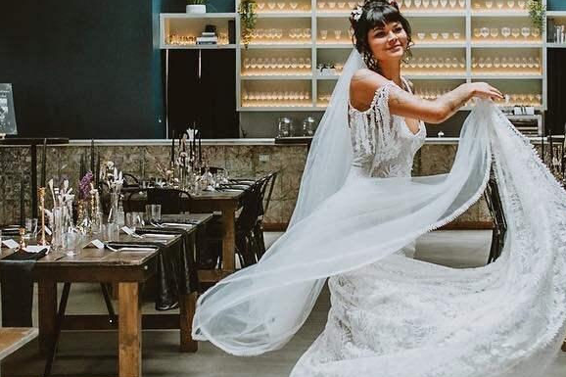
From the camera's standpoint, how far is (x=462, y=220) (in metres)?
13.4

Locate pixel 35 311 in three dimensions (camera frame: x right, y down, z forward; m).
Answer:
(-1.68, 0.85, 8.27)

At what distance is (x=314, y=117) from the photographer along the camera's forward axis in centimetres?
1459

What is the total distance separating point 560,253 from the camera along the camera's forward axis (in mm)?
3962

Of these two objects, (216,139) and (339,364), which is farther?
(216,139)

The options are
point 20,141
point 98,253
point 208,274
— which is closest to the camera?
point 98,253

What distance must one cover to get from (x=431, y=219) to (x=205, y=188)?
16.5 ft

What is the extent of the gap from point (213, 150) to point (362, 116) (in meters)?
8.73

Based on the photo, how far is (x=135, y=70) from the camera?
14.6 metres

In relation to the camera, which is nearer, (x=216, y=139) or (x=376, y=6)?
(x=376, y=6)

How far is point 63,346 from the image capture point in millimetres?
7002

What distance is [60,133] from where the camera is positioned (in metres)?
14.8

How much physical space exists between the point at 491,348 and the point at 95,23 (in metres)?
11.6

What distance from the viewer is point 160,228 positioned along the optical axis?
20.9ft

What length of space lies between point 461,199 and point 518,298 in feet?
1.85

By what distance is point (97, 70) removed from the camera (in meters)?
14.7

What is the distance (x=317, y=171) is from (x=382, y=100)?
505mm

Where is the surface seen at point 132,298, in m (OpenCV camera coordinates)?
(-0.64, 0.47, 5.15)

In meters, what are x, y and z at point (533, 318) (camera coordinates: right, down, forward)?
(0.82, 0.43, 3.83)

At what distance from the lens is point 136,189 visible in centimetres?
894

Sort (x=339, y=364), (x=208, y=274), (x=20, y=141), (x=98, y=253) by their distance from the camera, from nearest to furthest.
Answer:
(x=339, y=364) → (x=98, y=253) → (x=208, y=274) → (x=20, y=141)

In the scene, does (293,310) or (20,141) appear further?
(20,141)

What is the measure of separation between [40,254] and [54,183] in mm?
1247
